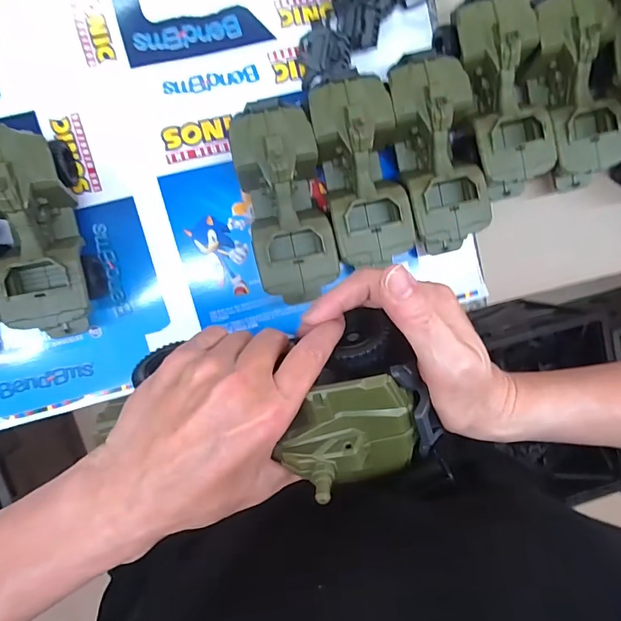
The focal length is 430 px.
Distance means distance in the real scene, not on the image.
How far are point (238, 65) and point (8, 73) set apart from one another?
0.226 metres

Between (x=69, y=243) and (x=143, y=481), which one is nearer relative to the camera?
(x=143, y=481)

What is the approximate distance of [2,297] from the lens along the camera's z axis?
1.296ft

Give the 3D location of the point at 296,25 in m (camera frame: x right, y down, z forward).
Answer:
(-0.014, -0.299, 0.454)

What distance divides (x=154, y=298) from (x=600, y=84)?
0.551m

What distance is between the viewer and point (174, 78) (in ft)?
1.468

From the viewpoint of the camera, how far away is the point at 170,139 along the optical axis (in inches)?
17.83

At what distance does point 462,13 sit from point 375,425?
1.328ft

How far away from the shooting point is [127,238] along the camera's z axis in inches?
18.29

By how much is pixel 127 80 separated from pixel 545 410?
18.70 inches

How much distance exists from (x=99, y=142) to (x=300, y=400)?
389 millimetres

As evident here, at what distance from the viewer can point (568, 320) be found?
3.419 feet

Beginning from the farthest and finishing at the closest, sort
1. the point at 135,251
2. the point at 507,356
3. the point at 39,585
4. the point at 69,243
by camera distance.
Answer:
the point at 507,356
the point at 135,251
the point at 69,243
the point at 39,585

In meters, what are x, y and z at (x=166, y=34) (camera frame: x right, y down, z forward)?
(-0.146, -0.282, 0.442)

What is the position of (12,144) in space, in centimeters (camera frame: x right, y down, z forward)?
(-26.3, -14.6, 38.2)

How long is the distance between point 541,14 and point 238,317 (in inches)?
17.18

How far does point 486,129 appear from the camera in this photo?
426 millimetres

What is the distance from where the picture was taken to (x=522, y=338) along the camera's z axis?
1.062 meters

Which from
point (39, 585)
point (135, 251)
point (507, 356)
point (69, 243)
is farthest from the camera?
point (507, 356)

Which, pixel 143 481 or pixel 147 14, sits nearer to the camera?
pixel 143 481

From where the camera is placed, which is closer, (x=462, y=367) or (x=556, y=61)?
(x=462, y=367)

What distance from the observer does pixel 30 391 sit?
473mm

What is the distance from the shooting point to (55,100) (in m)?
0.439
